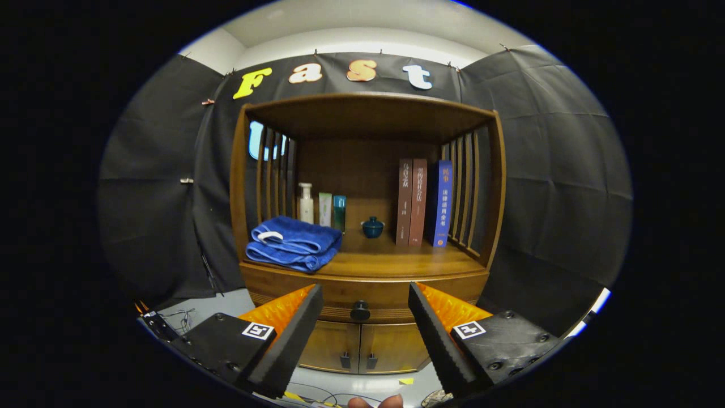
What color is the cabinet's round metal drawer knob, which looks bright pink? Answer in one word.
Black
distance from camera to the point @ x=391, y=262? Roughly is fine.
0.39 meters
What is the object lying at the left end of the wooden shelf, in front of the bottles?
It is a folded blue towel.
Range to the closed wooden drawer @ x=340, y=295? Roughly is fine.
0.32 meters
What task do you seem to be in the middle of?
You seem to be facing a wooden cabinet with your gripper open and empty, perhaps about to handle something on it or open it.
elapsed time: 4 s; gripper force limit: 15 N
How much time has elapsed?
The elapsed time is 4 seconds.
